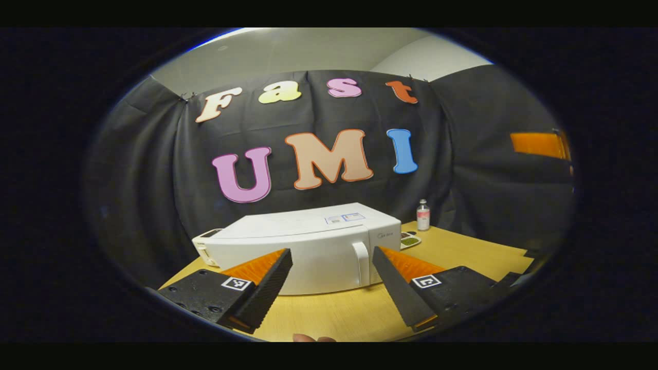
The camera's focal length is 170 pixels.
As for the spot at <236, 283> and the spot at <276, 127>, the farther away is the spot at <276, 127>.
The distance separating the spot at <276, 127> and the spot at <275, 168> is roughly 20.9 centimeters.
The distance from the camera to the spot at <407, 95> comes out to 71.3 centimeters.
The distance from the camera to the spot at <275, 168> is 66.8 centimeters.
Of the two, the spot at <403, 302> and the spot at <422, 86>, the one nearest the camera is the spot at <403, 302>.
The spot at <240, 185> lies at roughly 65.1 centimeters from the camera.
